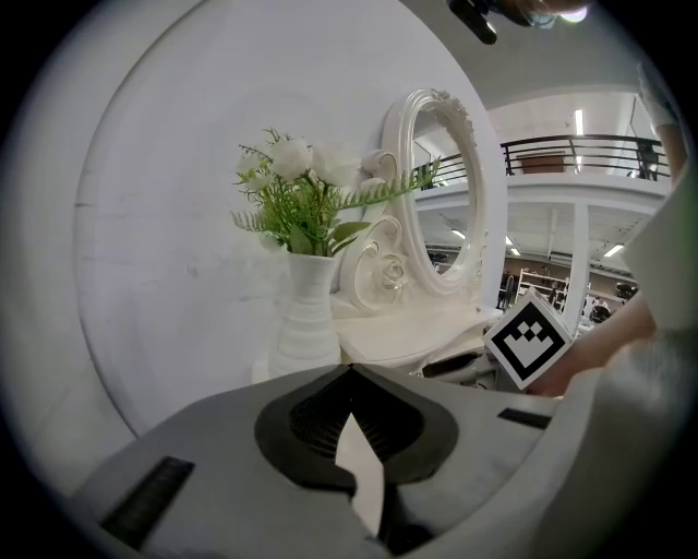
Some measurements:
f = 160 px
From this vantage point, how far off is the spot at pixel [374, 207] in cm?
I'd say 29.8 centimetres.
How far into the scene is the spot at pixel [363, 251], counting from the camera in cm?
28.4 centimetres.
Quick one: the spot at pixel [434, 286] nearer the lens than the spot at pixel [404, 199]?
no
